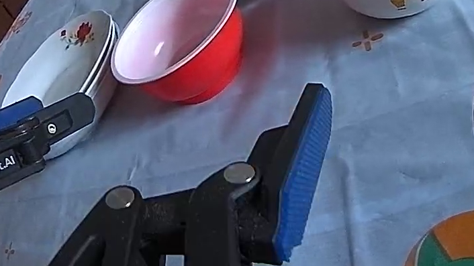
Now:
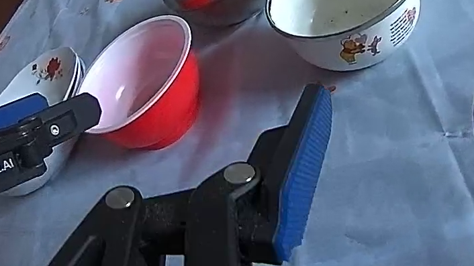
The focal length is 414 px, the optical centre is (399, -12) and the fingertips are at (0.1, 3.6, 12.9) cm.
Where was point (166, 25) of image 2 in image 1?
out of view
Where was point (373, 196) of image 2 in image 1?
[426, 134]
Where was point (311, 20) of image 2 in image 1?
out of view
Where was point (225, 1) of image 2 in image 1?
out of view
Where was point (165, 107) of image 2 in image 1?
[208, 60]
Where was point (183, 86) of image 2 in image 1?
[227, 38]
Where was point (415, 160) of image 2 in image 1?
[466, 98]
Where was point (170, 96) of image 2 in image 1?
[213, 49]
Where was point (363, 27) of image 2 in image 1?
out of view
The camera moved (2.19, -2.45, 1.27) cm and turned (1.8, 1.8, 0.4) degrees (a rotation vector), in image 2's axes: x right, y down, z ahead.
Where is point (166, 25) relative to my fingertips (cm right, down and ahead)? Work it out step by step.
In image 1: out of view, so can't triangulate
Depth by eye ≈ 28.7 cm
Right of the camera ≈ -18.3 cm
Down from the camera ≈ 2.9 cm
Offset = (right, down, depth) − fingertips = (-18.3, 2.9, 28.7) − (0.1, 3.6, 12.9) = (-18.4, -0.7, 15.8) cm
Would the fingertips close on that exact spot? no
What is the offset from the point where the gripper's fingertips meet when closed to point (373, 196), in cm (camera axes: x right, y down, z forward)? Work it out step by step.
In image 1: (426, 134)
Lens distortion: too large to triangulate
Depth by eye ≈ 19.5 cm
Right of the camera ≈ -1.3 cm
Down from the camera ≈ 10.8 cm
Offset = (right, down, depth) − fingertips = (-1.3, 10.8, 19.5) − (0.1, 3.6, 12.9) = (-1.4, 7.2, 6.6) cm
Would the fingertips close on that exact spot? no
